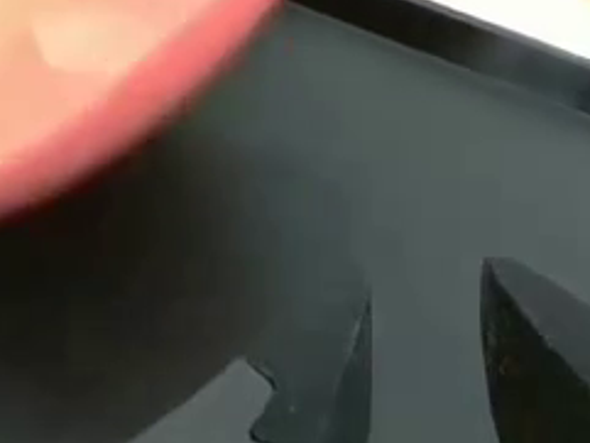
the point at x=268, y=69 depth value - 41.4 centimetres
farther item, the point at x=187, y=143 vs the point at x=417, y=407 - The point at x=187, y=143
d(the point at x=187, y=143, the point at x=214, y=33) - 15.1 centimetres
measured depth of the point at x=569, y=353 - 7.5 centimetres
